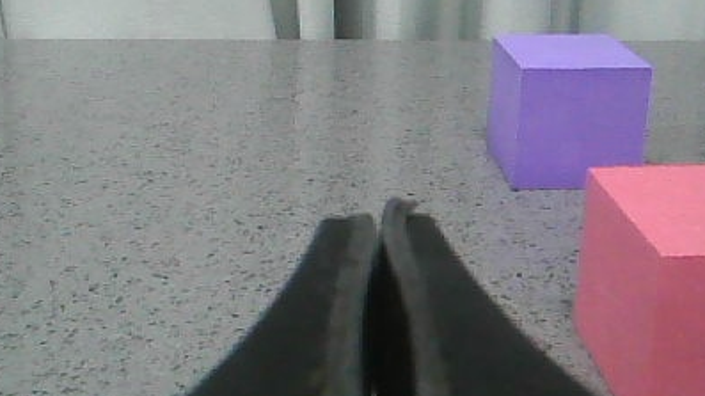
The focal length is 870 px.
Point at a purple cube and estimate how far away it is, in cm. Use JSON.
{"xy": [569, 109], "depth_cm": 39.8}
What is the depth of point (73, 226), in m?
0.365
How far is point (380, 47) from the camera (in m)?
0.646
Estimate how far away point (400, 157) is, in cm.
44.3
